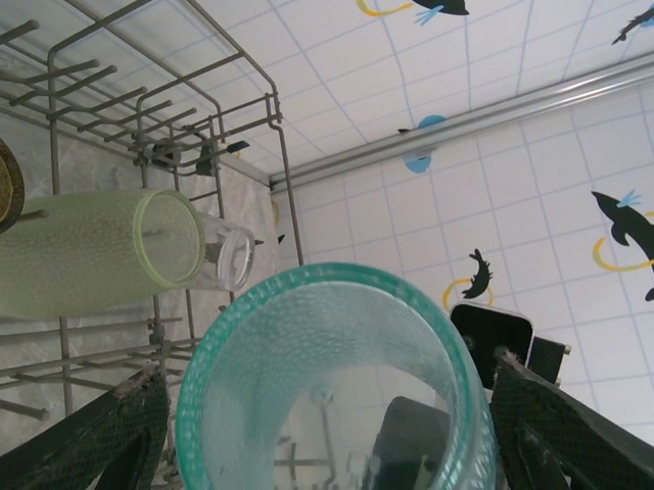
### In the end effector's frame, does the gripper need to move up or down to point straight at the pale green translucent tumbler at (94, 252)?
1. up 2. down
2

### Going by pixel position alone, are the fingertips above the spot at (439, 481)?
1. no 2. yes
2

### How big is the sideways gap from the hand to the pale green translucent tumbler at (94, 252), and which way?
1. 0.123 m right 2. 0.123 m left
2

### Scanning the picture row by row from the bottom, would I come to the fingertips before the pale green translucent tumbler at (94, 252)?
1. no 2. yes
2

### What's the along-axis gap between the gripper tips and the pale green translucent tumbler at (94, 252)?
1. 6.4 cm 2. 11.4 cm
2

